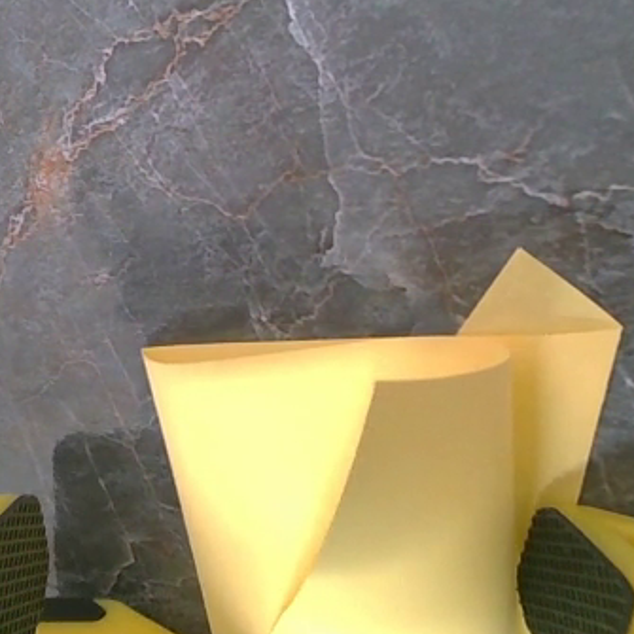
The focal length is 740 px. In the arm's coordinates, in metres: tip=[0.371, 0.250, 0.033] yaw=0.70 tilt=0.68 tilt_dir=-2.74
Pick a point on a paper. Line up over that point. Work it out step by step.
Paper: at (375, 466)
Going straight down, the gripper lands at: (325, 501)
Offset right in the image ≈ 0.006 m
Offset up in the image ≈ 0.008 m
Image right, in the arm's axes = (cos(yaw), sin(yaw)) = (cos(0.70), sin(0.70)) = (0.765, 0.644)
Image up, in the arm's axes = (-sin(yaw), cos(yaw)) = (-0.644, 0.765)
Move = offset right × image right + offset up × image up = 0.006 × (0.765, 0.644) + 0.008 × (-0.644, 0.765) = (-0.001, 0.010) m
Target = tip + move = (0.371, 0.250) + (-0.001, 0.010) = (0.370, 0.260) m
Distance to move = √((-0.001)² + 0.010²) = 0.010 m
Already lined up (within 0.02 m)? 0.010 < 0.02, so yes
